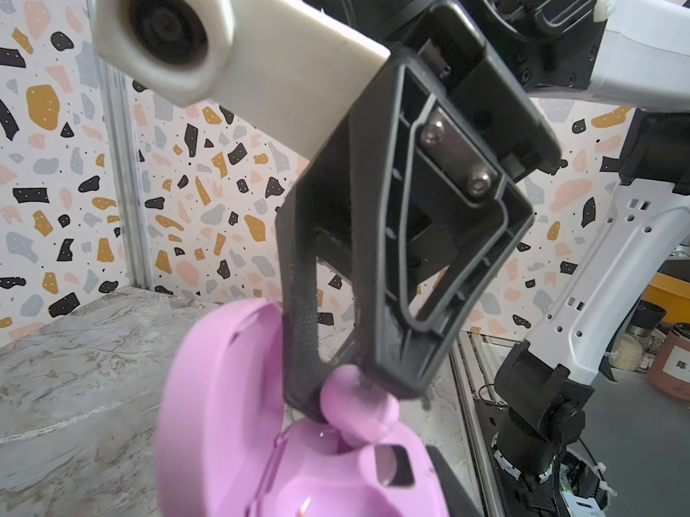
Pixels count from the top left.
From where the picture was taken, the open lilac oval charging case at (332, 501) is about 6.4 cm away.
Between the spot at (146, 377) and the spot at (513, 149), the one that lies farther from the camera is the spot at (146, 377).
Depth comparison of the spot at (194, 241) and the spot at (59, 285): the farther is the spot at (194, 241).
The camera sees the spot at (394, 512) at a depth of 5.9 cm.
